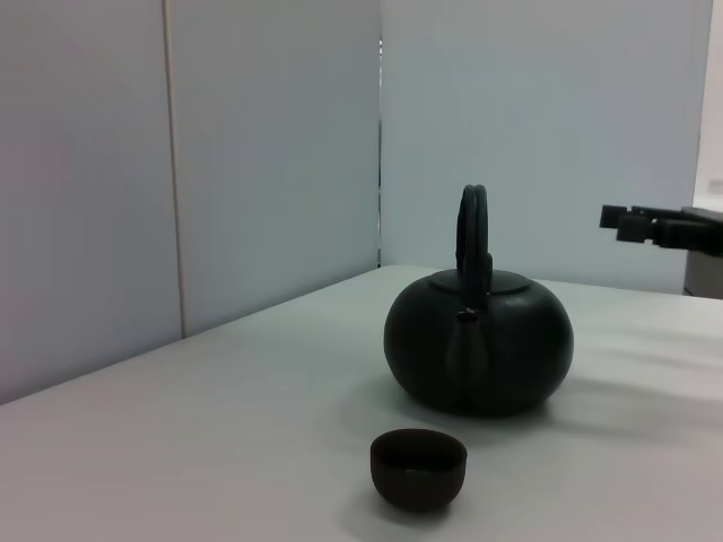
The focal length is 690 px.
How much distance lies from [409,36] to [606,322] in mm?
468

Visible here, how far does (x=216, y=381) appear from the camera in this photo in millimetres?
549

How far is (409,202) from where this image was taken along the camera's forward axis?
0.97 m

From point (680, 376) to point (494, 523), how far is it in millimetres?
278

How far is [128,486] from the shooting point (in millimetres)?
390

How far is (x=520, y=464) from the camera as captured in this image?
0.41 metres

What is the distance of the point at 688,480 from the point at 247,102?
522mm

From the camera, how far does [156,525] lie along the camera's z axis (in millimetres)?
351

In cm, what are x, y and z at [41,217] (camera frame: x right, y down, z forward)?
(-23.2, -4.2, 51.7)

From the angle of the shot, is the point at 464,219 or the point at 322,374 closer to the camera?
the point at 464,219

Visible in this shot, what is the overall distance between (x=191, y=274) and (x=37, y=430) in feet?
0.76

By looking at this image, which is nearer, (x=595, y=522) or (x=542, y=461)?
(x=595, y=522)

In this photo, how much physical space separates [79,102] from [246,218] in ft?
0.74

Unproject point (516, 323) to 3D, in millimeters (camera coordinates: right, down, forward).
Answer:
(106, 32, 447)

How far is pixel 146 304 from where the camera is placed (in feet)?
2.02

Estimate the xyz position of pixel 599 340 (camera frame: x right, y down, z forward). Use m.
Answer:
(0.228, 0.062, 0.642)

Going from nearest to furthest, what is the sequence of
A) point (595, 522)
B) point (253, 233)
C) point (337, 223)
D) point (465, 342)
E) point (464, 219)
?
point (595, 522) < point (465, 342) < point (464, 219) < point (253, 233) < point (337, 223)

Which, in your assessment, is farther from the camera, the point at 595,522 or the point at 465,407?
the point at 465,407

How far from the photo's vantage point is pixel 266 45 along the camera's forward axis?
72.2 cm

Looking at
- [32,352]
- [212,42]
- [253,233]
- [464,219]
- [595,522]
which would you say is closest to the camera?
[595,522]

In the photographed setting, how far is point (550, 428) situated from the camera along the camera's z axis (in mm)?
458

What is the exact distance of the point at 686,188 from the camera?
0.81 metres

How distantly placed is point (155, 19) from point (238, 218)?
0.21 meters
